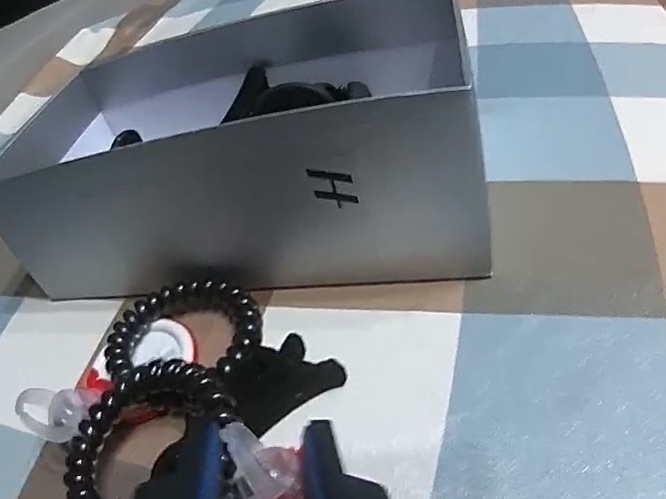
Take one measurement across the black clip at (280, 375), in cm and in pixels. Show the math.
Actual size: about 2.0 cm
Edge pixels: (262, 346), (300, 406)
Size in the image = sqrt((300 - 262)^2 + (406 - 346)^2) = 71 px
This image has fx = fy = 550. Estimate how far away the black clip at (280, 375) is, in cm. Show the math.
Depth = focal length * actual size / size in the image = 550 * 2.0 / 71 = 15.5 cm
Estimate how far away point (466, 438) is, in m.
0.126
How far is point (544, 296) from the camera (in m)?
0.144
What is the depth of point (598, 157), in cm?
17.3
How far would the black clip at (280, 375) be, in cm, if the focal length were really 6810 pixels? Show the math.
Depth = focal length * actual size / size in the image = 6810 * 2.0 / 71 = 191.8 cm
